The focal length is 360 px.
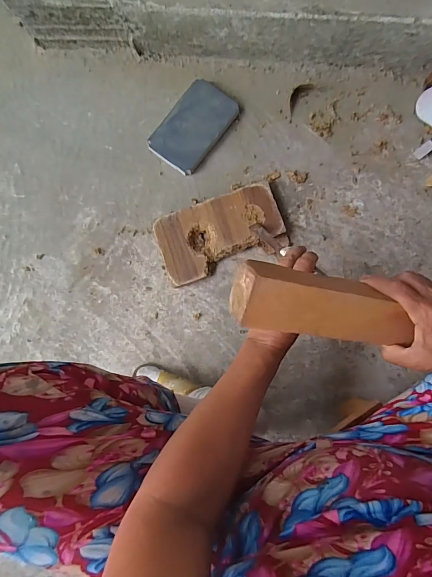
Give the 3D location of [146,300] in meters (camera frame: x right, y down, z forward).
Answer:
(-0.124, 0.021, 0.643)

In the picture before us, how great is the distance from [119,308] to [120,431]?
0.34 m

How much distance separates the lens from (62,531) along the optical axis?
286 millimetres

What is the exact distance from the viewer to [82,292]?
2.124 ft

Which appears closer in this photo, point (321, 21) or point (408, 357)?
point (408, 357)

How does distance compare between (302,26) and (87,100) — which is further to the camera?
(87,100)

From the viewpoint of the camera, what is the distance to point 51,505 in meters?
0.28

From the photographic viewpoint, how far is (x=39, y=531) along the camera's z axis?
0.28 m

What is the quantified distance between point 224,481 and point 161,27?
653 mm

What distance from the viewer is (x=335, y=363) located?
620 mm

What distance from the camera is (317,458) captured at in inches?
13.24

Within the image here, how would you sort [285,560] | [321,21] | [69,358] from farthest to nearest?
[69,358]
[321,21]
[285,560]

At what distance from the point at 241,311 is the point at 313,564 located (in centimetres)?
18.7

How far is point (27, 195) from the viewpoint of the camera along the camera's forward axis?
65.9 centimetres

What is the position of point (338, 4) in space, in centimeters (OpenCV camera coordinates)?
(18.0, -41.8, 53.3)

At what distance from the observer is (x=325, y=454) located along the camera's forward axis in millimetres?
341

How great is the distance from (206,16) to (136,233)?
356 mm

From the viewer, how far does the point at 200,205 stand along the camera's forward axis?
626 mm

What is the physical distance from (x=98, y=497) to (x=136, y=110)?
0.61 metres

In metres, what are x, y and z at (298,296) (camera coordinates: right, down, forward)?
(0.076, 0.008, 0.336)

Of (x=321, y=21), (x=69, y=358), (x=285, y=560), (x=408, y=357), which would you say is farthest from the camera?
(x=69, y=358)

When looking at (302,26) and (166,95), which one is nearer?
(302,26)

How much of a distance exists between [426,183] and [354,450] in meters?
0.50
